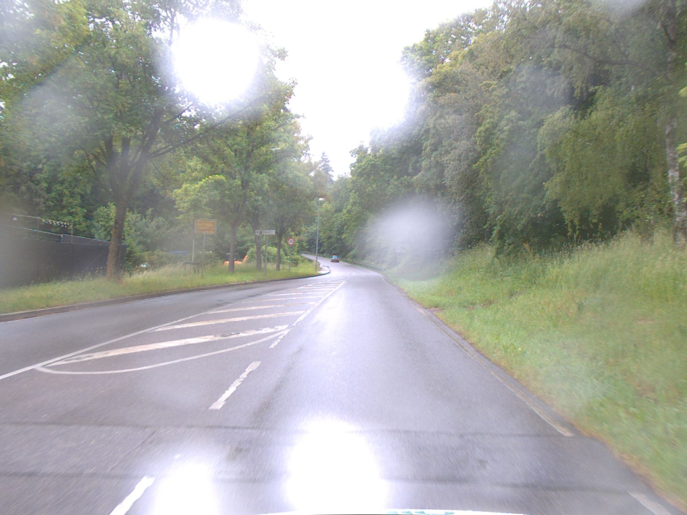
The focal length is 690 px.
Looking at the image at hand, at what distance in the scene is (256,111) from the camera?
2726cm

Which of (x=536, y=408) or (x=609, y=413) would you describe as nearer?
(x=609, y=413)

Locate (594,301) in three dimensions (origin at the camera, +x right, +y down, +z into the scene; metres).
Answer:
(5.57, 0.92, 15.27)

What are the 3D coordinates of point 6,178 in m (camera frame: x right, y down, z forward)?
(-7.39, -1.65, 15.44)

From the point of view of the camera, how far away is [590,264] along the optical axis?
1934cm

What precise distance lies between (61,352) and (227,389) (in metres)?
3.85

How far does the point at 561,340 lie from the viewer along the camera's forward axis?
12839mm

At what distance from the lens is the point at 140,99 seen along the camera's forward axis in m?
22.4

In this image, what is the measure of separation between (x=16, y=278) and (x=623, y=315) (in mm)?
23143

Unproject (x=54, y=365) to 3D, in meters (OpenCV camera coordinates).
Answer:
(-3.87, 1.37, 9.42)

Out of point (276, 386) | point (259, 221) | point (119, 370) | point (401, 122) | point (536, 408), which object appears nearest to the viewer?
point (536, 408)

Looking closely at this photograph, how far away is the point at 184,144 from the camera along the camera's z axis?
26.5m

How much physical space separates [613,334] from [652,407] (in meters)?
5.10

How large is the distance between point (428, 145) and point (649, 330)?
35699 mm

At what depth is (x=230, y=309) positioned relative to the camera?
61.8 ft

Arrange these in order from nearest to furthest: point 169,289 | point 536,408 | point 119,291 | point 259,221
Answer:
point 536,408 → point 119,291 → point 169,289 → point 259,221

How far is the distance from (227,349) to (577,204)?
15787mm

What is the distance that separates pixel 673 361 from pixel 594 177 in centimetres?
1099

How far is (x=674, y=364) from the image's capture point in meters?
9.18

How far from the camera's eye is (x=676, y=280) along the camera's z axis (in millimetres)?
12852

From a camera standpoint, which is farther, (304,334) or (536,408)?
(304,334)

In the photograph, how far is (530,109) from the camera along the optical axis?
3302 centimetres

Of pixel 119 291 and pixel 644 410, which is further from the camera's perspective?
pixel 119 291
